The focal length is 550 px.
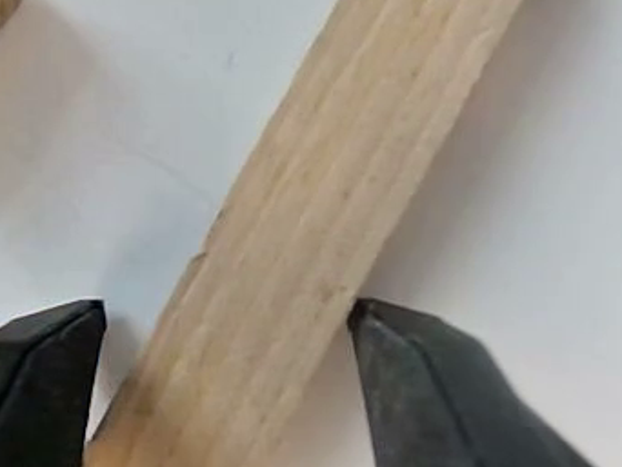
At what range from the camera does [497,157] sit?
0.322ft

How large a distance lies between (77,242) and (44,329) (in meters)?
0.019

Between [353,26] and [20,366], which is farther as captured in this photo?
[353,26]

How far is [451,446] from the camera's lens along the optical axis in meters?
0.063

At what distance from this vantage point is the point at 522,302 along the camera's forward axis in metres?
0.094

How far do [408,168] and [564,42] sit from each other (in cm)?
3.5

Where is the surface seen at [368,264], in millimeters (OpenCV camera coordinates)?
(9, 5, 89)

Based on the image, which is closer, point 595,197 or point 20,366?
point 20,366

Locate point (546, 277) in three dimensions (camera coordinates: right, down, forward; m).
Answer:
(0.038, 0.007, 0.096)

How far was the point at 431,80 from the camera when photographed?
9.3 cm

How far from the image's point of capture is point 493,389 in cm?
6.9

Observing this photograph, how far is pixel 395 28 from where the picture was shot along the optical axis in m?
0.093

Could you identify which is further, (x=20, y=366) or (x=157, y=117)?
(x=157, y=117)

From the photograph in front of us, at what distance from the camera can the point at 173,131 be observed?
0.094m

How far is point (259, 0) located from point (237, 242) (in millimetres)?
42

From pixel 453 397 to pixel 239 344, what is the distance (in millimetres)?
34

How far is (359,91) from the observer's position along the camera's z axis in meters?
0.092

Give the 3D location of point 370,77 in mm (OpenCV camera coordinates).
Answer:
(9, -25, 92)

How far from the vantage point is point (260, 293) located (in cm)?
8.7
